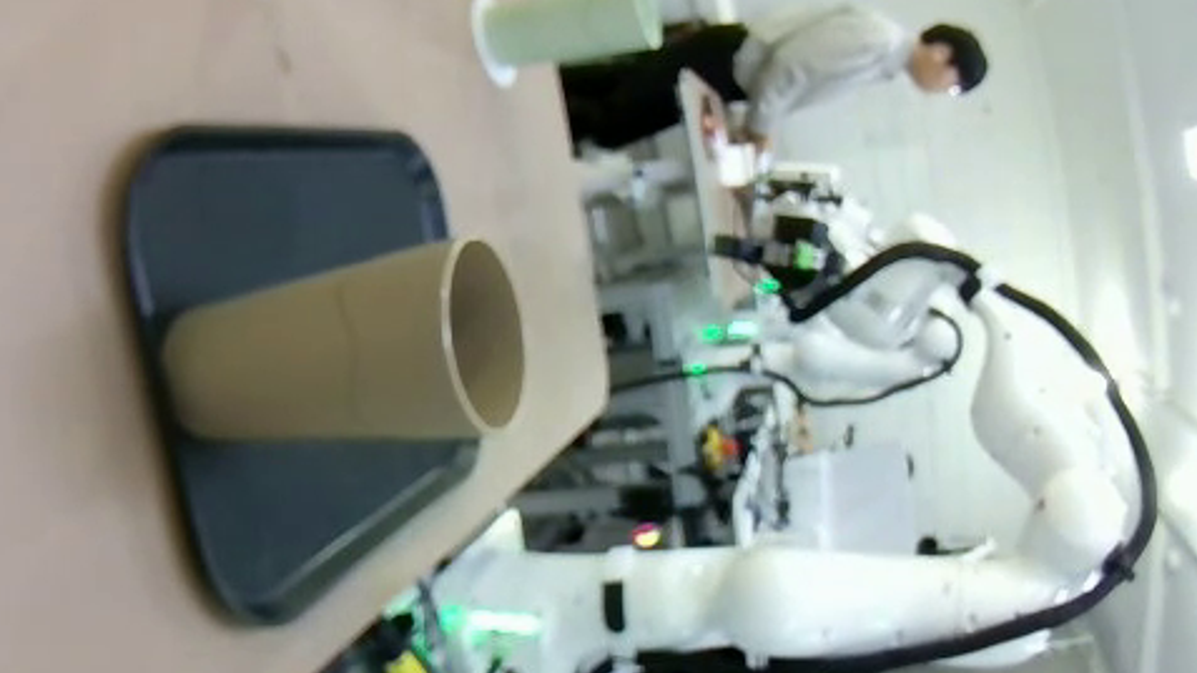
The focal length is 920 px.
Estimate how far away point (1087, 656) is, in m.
3.99
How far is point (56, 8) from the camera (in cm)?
36.2
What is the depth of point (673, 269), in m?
2.66
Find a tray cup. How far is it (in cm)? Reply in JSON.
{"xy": [347, 342], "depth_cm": 36.3}
